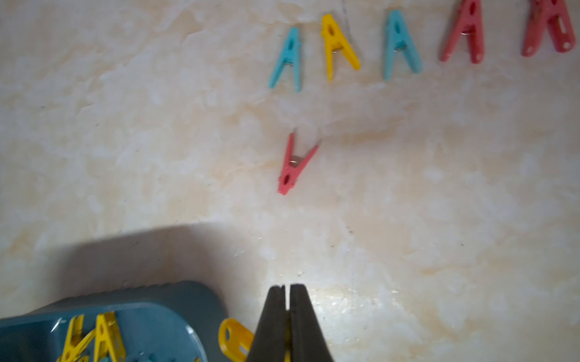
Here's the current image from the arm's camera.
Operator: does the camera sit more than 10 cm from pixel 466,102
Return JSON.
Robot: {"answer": true}
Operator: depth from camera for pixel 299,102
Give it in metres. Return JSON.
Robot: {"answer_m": 0.222}
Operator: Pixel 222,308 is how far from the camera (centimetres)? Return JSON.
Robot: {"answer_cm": 22.5}
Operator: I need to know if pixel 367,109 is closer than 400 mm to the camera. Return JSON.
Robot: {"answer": true}
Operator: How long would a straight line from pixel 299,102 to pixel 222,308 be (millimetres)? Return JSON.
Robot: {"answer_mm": 212}
